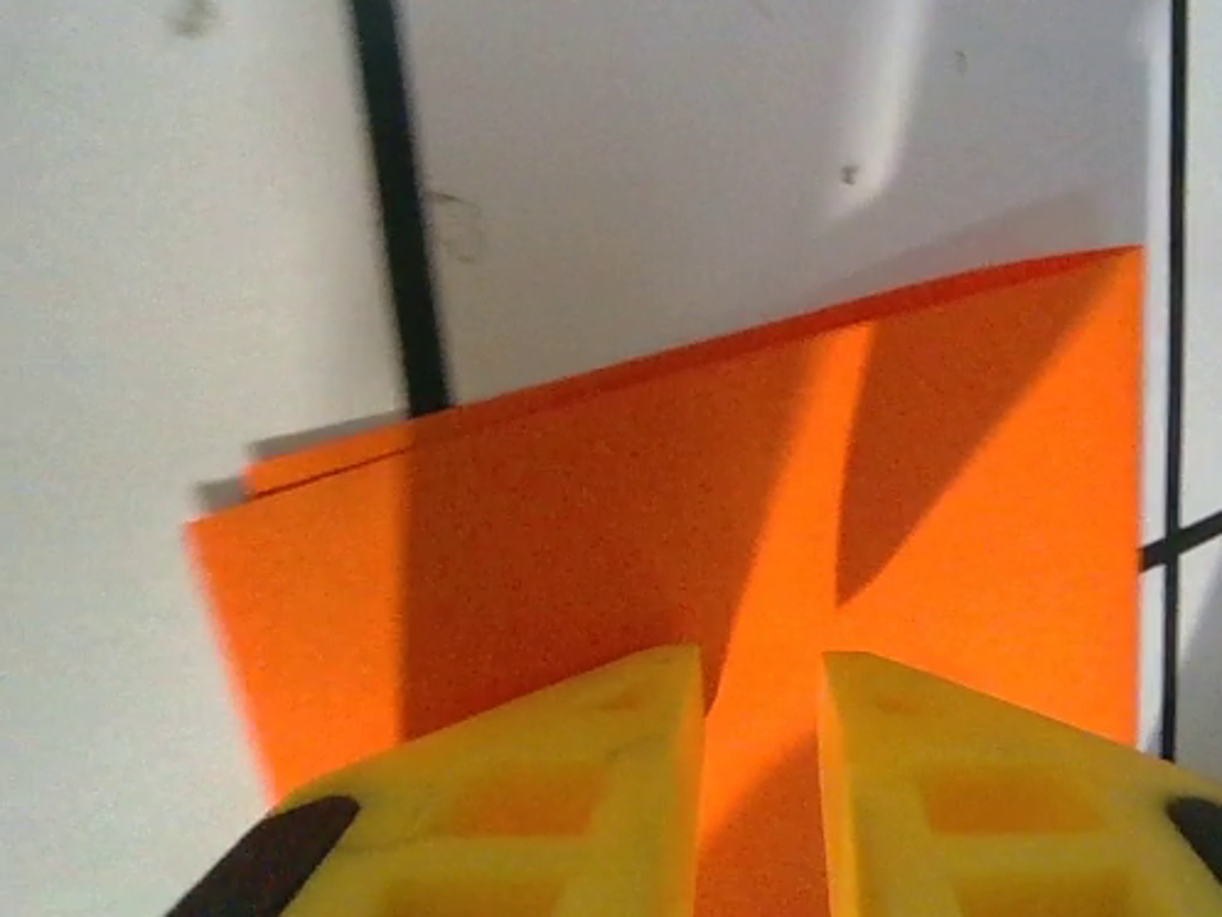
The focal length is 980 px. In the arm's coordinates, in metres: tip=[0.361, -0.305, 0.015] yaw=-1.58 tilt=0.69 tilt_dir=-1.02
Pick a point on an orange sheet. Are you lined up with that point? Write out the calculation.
Orange sheet: at (898, 473)
Where the gripper would land, going straight down: (741, 685)
Error right in the picture ≈ 0.020 m
Error up in the picture ≈ 0.019 m
Picture right, in the arm's axes = (cos(yaw), sin(yaw)) = (cos(-1.58), sin(-1.58)) = (-0.009, -1.000)
Picture up, in the arm's axes = (-sin(yaw), cos(yaw)) = (1.000, -0.009)
Move = error right × picture right + error up × picture up = 0.020 × (-0.009, -1.000) + 0.019 × (1.000, -0.009) = (0.019, -0.020) m
New position = tip + move = (0.361, -0.305) + (0.019, -0.020) = (0.380, -0.325) m
Length of the move = √(0.019² + (-0.020)²) = 0.028 m
Lined up (within 0.02 m)? 0.028 ≥ 0.02, so no
